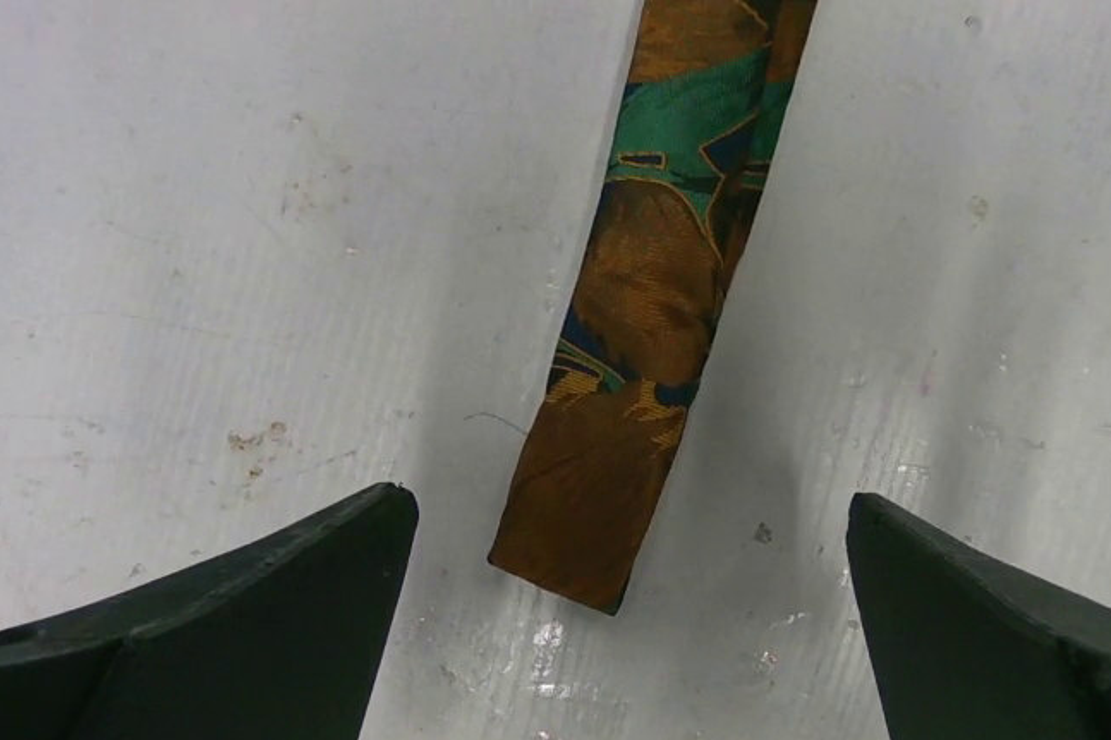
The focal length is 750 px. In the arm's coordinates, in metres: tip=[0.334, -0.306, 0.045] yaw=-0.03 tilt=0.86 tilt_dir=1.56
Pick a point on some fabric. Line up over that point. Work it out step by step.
Fabric: pixel (718, 47)
Going straight down, the gripper lands at: (633, 491)
Offset right in the picture ≈ 0.019 m
Offset up in the picture ≈ 0.101 m
Picture right, in the arm's axes = (cos(yaw), sin(yaw)) = (cos(-0.03), sin(-0.03)) = (1.000, -0.030)
Picture up, in the arm's axes = (-sin(yaw), cos(yaw)) = (0.030, 1.000)
Move = offset right × picture right + offset up × picture up = 0.019 × (1.000, -0.030) + 0.101 × (0.030, 1.000) = (0.022, 0.100) m
Goal = tip + move = (0.334, -0.306) + (0.022, 0.100) = (0.356, -0.206) m
Length of the move = √(0.022² + 0.100²) = 0.102 m
Already lined up (within 0.02 m)? 0.102 ≥ 0.02, so no
